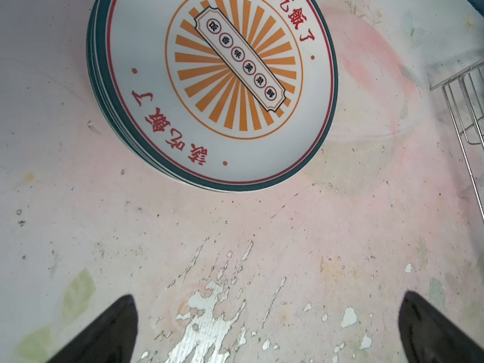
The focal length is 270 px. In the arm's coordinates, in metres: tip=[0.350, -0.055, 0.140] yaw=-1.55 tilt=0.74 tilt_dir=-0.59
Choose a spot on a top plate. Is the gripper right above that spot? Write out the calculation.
Top plate: pixel (214, 47)
Where the gripper would land: (185, 240)
Gap right in the picture ≈ 0.010 m
Gap up in the picture ≈ 0.134 m
Picture right, in the arm's axes = (cos(yaw), sin(yaw)) = (cos(-1.55), sin(-1.55)) = (0.021, -1.000)
Picture up, in the arm's axes = (-sin(yaw), cos(yaw)) = (1.000, 0.021)
Move = gap right * picture right + gap up * picture up = 0.010 * (0.021, -1.000) + 0.134 * (1.000, 0.021) = (0.134, -0.007) m
Target = tip + move = (0.350, -0.055) + (0.134, -0.007) = (0.484, -0.062) m
Length of the move = sqrt(0.134^2 + (-0.007)^2) = 0.134 m
Lined up (within 0.02 m)? 0.134 >= 0.02, so no
